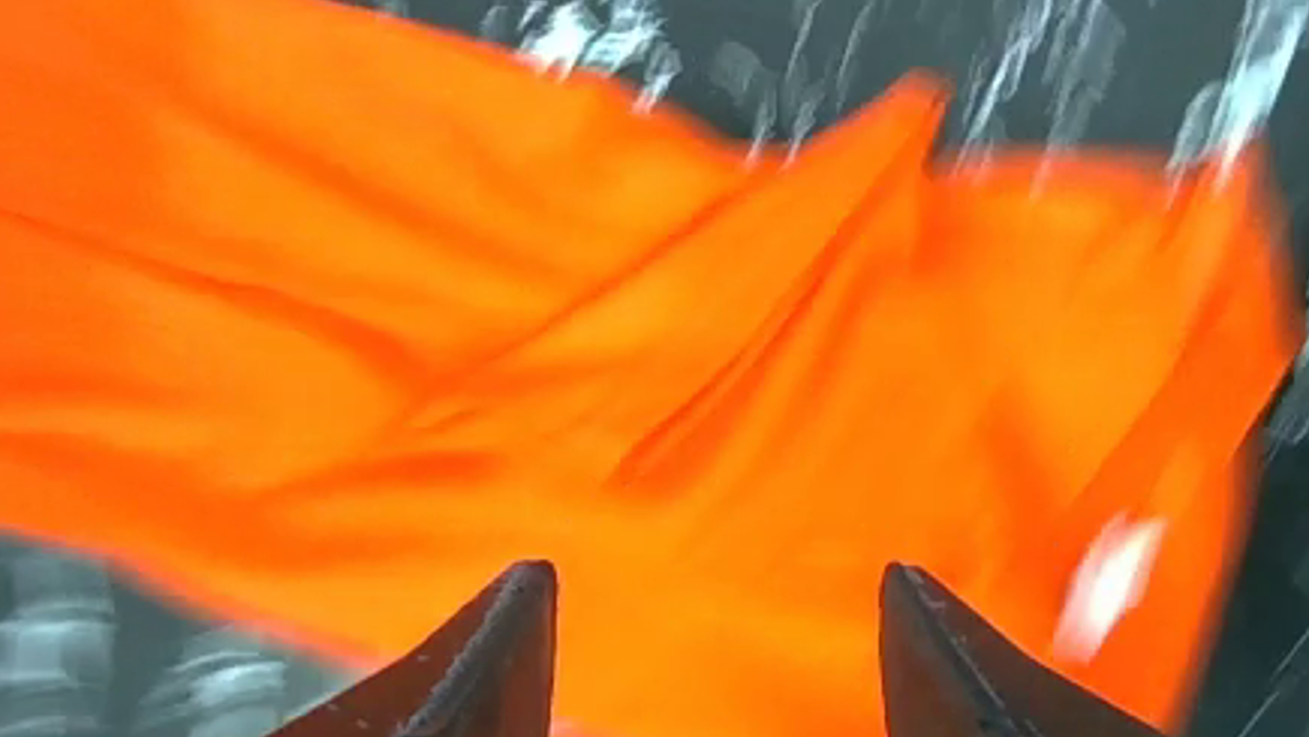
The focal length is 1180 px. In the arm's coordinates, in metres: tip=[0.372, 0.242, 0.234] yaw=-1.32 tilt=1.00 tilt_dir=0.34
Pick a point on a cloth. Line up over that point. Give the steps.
Cloth: at (326, 314)
Going straight down, the gripper lands at: (829, 587)
Gap right in the picture ≈ -0.163 m
Gap up in the picture ≈ 0.090 m
Picture right, in the arm's axes = (cos(yaw), sin(yaw)) = (cos(-1.32), sin(-1.32)) = (0.248, -0.969)
Picture up, in the arm's axes = (-sin(yaw), cos(yaw)) = (0.969, 0.248)
Move = gap right × picture right + gap up × picture up = -0.163 × (0.248, -0.969) + 0.090 × (0.969, 0.248) = (0.047, 0.180) m
Target = tip + move = (0.372, 0.242) + (0.047, 0.180) = (0.419, 0.422) m
Distance to move = √(0.047² + 0.180²) = 0.186 m
Lined up to begin with (within 0.02 m)? 0.186 ≥ 0.02, so no
